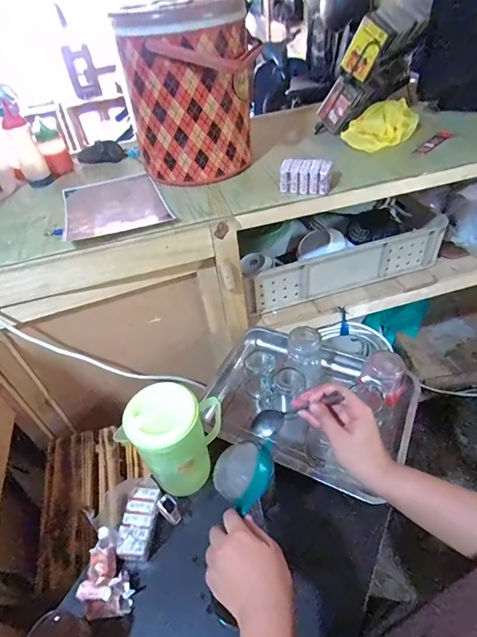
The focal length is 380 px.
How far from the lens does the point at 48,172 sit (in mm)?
969

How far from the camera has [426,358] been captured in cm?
141.0

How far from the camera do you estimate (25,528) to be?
85.8 centimetres

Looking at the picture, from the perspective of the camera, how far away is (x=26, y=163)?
0.940m

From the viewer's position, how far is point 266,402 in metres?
0.751

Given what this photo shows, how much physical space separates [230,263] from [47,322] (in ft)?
1.363

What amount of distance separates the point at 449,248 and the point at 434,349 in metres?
0.513

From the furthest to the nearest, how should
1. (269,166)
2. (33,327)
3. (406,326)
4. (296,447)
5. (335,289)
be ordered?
(406,326) → (335,289) → (269,166) → (33,327) → (296,447)

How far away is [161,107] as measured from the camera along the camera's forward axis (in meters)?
0.768

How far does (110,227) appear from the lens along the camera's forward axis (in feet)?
2.467

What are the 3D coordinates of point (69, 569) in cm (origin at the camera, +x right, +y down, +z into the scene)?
(-32.1, 47.8, 72.6)

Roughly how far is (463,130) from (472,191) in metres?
0.265

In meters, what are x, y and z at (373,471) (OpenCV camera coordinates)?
(0.154, 0.174, 0.434)

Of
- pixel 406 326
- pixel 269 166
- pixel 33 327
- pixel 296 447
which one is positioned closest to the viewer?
pixel 296 447

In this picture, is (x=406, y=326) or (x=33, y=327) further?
(x=406, y=326)

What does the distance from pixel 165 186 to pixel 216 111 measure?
0.197 metres

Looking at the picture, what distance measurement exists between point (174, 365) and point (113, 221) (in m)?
0.404

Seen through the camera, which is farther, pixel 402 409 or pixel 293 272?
pixel 293 272

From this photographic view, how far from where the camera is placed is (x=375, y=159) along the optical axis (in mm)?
909

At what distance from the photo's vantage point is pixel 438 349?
4.840ft

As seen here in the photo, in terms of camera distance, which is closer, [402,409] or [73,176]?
[402,409]

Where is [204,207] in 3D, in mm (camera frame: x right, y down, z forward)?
(-72, -234, 801)

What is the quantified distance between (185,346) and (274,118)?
0.810 meters
